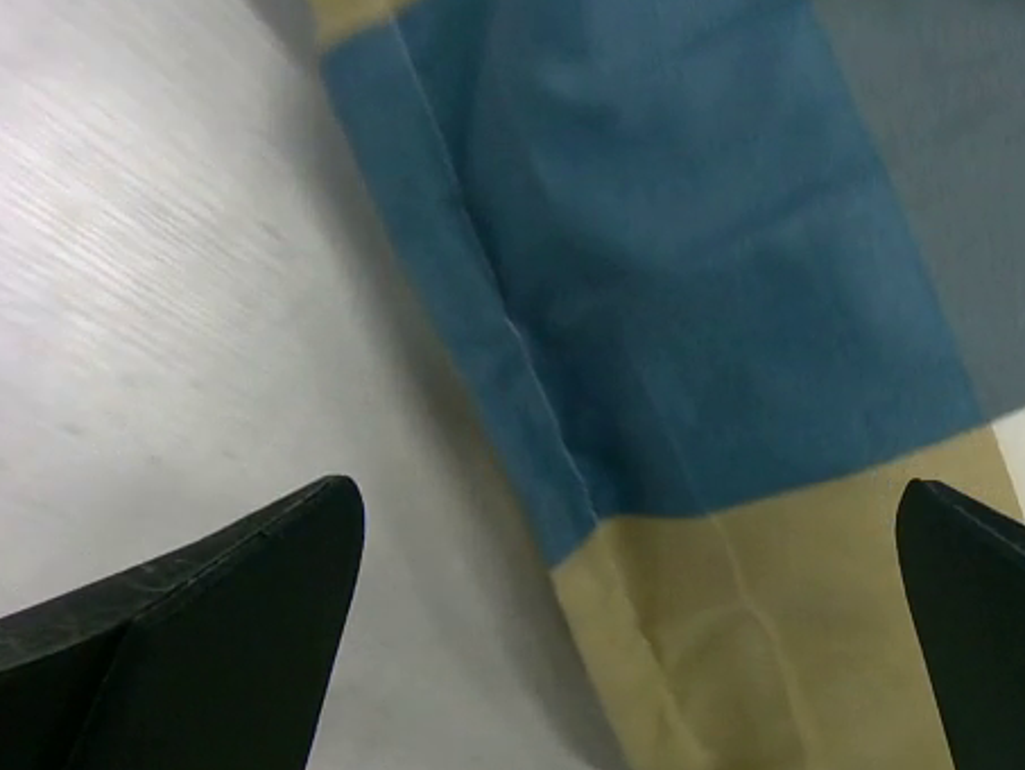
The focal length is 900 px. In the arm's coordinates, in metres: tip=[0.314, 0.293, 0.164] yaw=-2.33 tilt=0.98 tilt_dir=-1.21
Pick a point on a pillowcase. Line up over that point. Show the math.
Pillowcase: at (770, 170)
Where the gripper would land: (339, 426)
Error right in the image ~ 0.055 m
Error up in the image ~ 0.064 m
Image right, in the arm's axes = (cos(yaw), sin(yaw)) = (cos(-2.33), sin(-2.33)) = (-0.688, -0.725)
Image up, in the arm's axes = (-sin(yaw), cos(yaw)) = (0.725, -0.688)
Move = error right * image right + error up * image up = 0.055 * (-0.688, -0.725) + 0.064 * (0.725, -0.688) = (0.009, -0.084) m
New position = tip + move = (0.314, 0.293) + (0.009, -0.084) = (0.323, 0.209) m
Distance to move = sqrt(0.009**2 + (-0.084)**2) = 0.084 m
Lined up before the move (within 0.02 m)? 0.084 >= 0.02, so no
